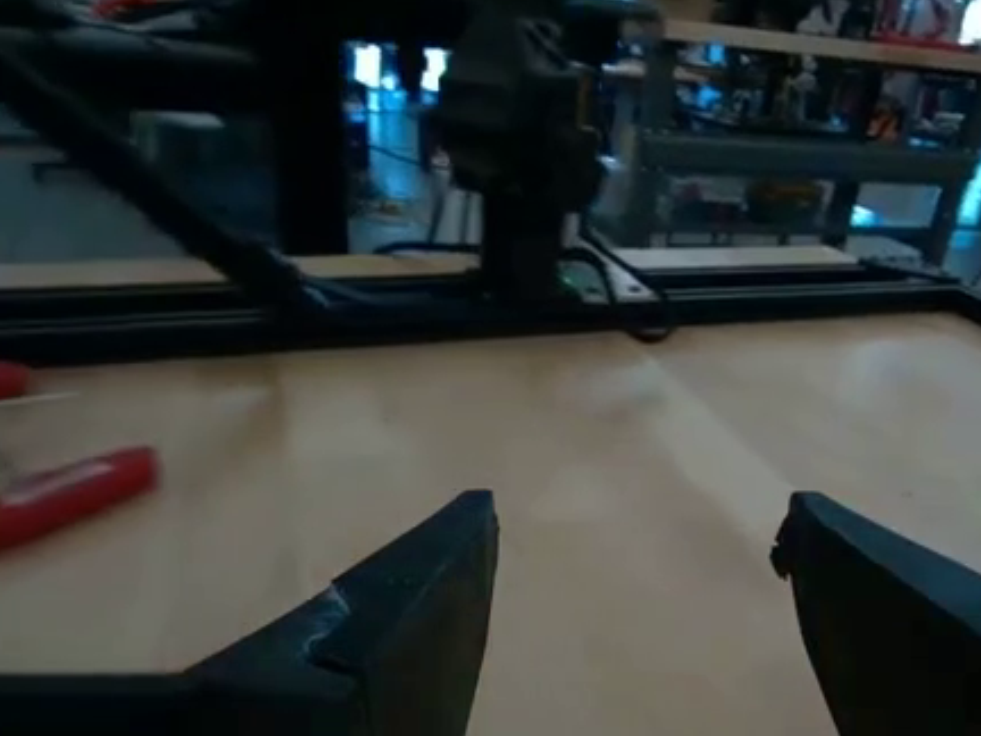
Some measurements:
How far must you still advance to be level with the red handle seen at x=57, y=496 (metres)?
0.147

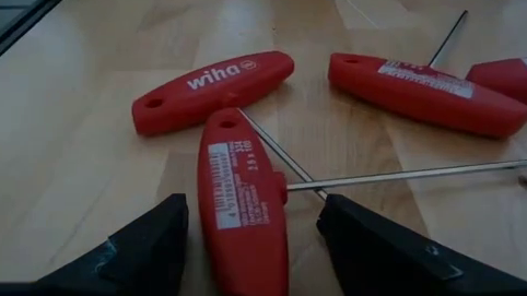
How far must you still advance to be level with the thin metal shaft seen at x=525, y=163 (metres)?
0.017

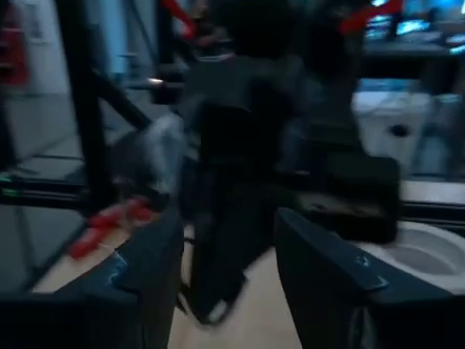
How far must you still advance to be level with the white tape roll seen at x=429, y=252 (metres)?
0.222

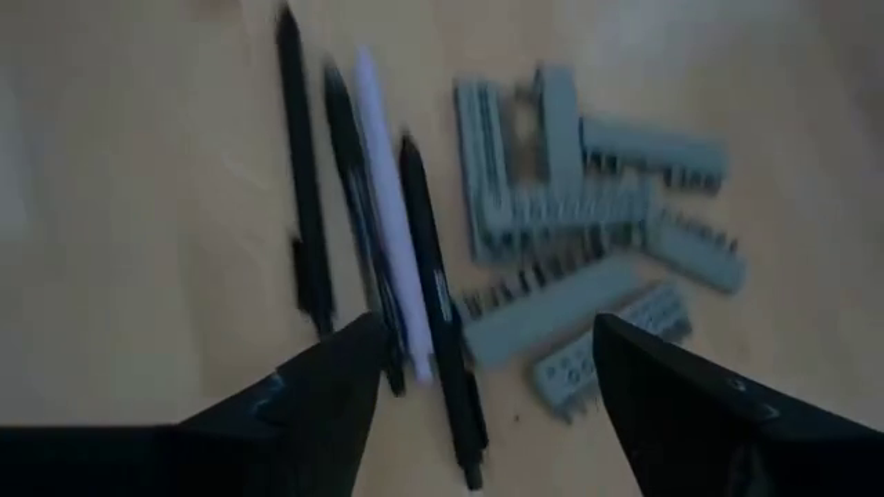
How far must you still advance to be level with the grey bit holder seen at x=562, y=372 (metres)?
0.058

